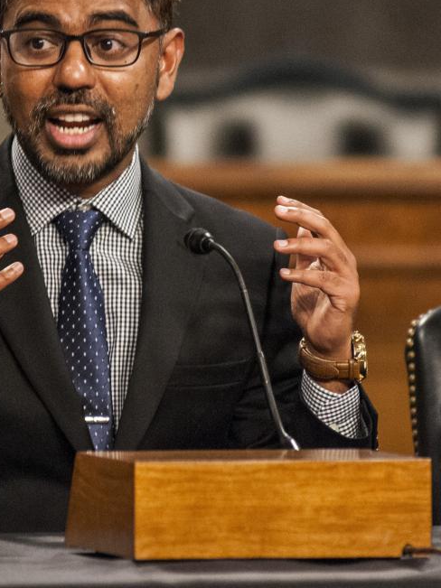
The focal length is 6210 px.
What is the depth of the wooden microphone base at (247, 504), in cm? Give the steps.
Opposite edges: (67, 504), (431, 504)
Physical size across the line of sight ≈ 28.7 cm
Apparent size = 431 - 67 = 364 px
Depth = focal length × physical size / apparent size = 6210 × 28.7 / 364 = 489.6 cm
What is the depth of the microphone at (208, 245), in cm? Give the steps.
Opposite edges: (194, 227), (299, 448)
Physical size across the line of sight ≈ 20.2 cm
Apparent size = √((299 - 194)² + (448 - 227)²) = 245 px
Depth = focal length × physical size / apparent size = 6210 × 20.2 / 245 = 512.0 cm
